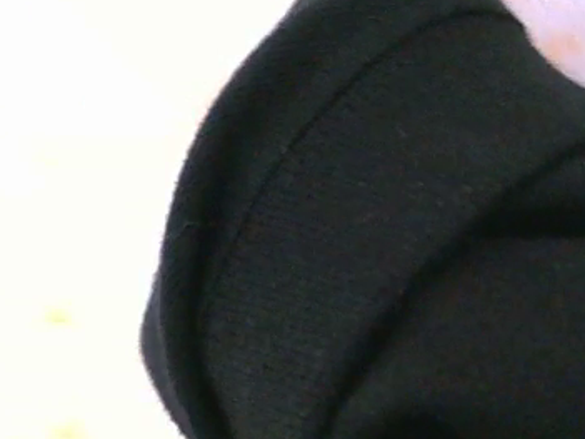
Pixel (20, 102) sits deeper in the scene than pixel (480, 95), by twenty-three centimetres.
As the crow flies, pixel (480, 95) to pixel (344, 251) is two centimetres.
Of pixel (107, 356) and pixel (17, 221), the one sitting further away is pixel (107, 356).
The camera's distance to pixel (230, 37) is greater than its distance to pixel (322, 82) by twenty-four centimetres.
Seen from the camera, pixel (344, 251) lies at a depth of six centimetres.
